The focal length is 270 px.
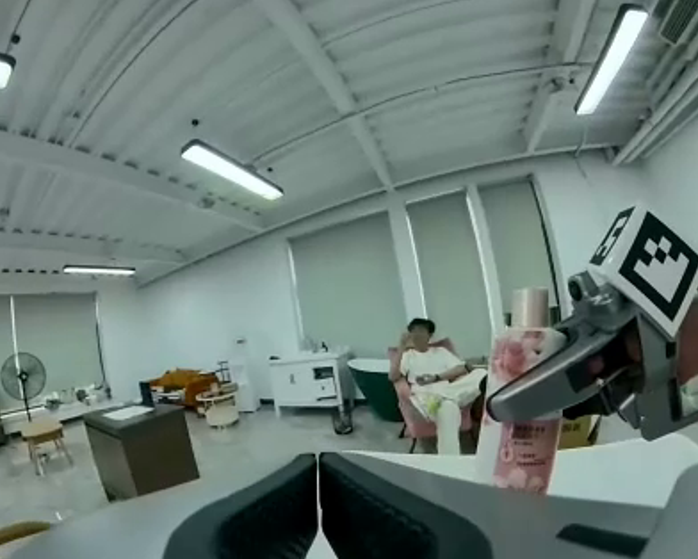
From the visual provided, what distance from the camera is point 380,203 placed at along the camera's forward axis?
360.3 cm

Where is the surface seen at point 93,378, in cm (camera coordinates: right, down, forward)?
(-464.7, 164.4, 335.3)

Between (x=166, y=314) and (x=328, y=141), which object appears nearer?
(x=328, y=141)

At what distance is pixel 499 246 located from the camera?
3243 mm

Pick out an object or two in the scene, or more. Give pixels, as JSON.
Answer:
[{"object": "bottle", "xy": [526, 454]}]

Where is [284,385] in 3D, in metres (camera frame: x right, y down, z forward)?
(-0.816, 1.348, 3.158)

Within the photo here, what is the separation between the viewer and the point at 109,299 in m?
4.43

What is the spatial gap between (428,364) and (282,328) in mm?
2330

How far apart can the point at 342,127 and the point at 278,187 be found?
0.83 m

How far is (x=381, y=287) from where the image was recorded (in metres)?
3.57

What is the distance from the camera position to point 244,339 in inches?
146.48

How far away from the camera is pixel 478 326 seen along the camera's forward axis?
3.22m

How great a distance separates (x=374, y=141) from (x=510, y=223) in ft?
6.43

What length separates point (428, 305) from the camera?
3408 millimetres

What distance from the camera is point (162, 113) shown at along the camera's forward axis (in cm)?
159.7

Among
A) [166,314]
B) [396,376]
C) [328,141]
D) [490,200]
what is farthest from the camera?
[166,314]

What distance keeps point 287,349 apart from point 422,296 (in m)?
2.03

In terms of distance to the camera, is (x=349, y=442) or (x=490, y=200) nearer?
(x=349, y=442)
